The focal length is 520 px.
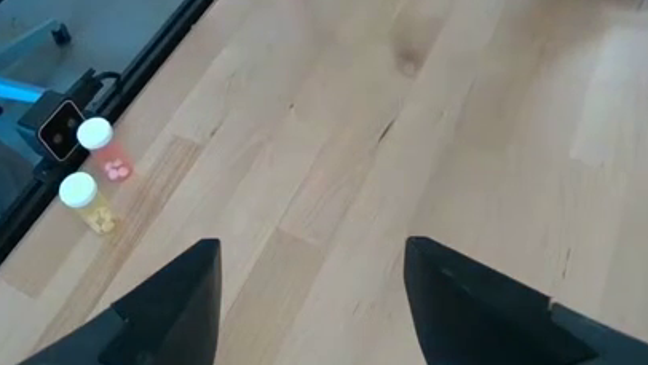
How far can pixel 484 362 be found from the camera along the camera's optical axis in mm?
81

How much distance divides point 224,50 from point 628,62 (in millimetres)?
383

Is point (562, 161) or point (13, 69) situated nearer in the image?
point (562, 161)

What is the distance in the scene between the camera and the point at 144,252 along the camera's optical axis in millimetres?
408

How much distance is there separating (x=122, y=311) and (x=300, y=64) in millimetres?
457

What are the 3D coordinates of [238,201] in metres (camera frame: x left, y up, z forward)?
(0.073, -0.016, 0.429)

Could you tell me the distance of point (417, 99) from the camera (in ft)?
1.58

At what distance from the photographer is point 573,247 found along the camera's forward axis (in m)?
0.41

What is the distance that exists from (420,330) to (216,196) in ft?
1.13

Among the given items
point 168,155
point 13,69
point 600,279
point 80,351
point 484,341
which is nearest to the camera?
point 80,351

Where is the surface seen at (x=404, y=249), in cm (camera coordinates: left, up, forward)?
(-6.1, -5.1, 40.7)

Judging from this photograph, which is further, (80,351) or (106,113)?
(106,113)

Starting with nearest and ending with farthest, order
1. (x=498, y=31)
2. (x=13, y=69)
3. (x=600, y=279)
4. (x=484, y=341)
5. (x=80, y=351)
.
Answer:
1. (x=80, y=351)
2. (x=484, y=341)
3. (x=600, y=279)
4. (x=498, y=31)
5. (x=13, y=69)

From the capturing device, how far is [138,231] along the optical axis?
1.367ft

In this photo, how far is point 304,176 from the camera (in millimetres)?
441

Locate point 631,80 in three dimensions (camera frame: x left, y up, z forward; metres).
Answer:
(-0.274, 0.092, 0.487)

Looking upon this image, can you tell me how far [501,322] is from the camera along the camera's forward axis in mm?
75

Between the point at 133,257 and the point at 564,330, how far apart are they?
0.39 meters

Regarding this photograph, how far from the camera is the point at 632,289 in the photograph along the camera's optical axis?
1.278 ft

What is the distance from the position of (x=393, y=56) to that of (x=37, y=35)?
1.55 metres

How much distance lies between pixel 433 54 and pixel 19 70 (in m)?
1.60

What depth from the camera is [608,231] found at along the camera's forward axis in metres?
0.41
